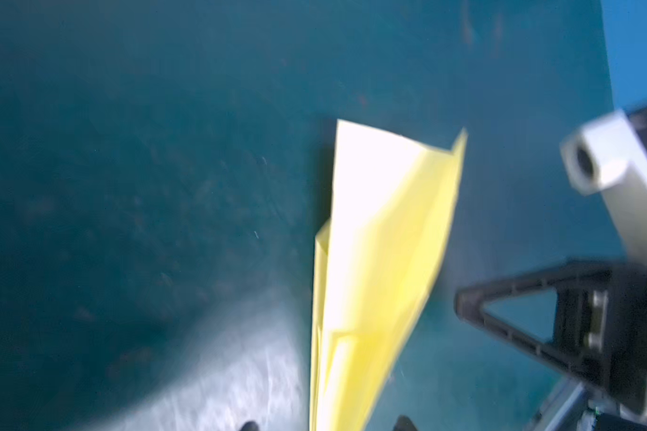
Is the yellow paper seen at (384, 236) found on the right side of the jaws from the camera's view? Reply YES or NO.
YES

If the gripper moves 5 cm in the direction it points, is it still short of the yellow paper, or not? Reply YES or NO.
YES

